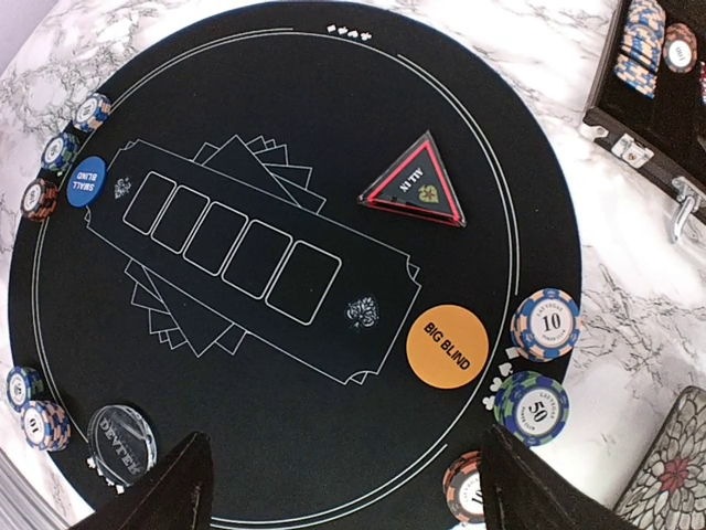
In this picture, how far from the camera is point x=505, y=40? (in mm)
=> approximately 267 mm
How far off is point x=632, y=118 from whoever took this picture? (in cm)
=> approximately 20.3 cm
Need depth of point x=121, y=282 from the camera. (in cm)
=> approximately 25.3 cm
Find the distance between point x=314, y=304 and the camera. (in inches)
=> approximately 9.1 in
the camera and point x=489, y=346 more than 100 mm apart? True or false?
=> true
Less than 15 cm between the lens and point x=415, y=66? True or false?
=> false
